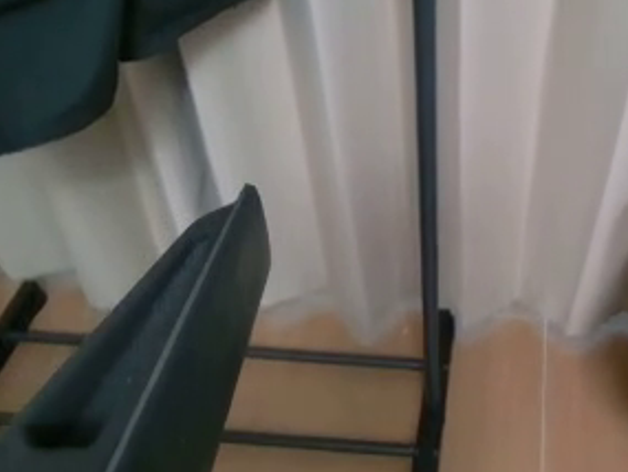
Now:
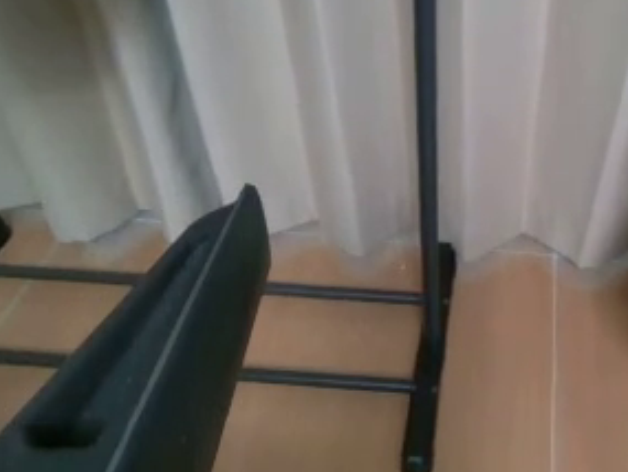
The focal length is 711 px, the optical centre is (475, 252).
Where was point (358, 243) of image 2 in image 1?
[364, 308]
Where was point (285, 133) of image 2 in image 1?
[300, 216]
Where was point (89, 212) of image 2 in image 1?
[119, 281]
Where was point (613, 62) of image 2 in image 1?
[596, 167]
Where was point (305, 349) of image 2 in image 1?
[318, 413]
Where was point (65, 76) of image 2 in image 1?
[100, 166]
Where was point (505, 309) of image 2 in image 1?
[499, 372]
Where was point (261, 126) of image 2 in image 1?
[278, 212]
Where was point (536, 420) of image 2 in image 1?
out of view
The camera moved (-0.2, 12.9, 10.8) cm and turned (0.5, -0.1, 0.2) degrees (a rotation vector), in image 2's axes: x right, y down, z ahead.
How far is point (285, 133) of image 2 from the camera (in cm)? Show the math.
In image 1: (300, 216)
Lens distortion: small
Without the rotation = (300, 216) rotated by (-0.5, 0.1, -0.2) degrees = (301, 223)
Disparity in y = 223 - 133 = 90 px
Pixels from centre = 223 - 252 = -29 px
Depth = (focal length × move down - pixels from centre × move ahead) / disparity = (711 × 12.9 - (-29) × 10.8) / 90 = (9171.9 - (-313.2)) / 90 = 9485.1 / 90 = 105.4 cm
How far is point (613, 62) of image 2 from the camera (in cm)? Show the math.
In image 1: (596, 167)
Lens distortion: small
Without the rotation = (596, 167) rotated by (-0.5, 0.1, -0.2) degrees = (597, 173)
Disparity in y = 173 - 62 = 111 px
Pixels from centre = 173 - 252 = -79 px
Depth = (focal length × move down - pixels from centre × move ahead) / disparity = (711 × 12.9 - (-79) × 10.8) / 111 = (9171.9 - (-853.2)) / 111 = 10025.1 / 111 = 90.3 cm
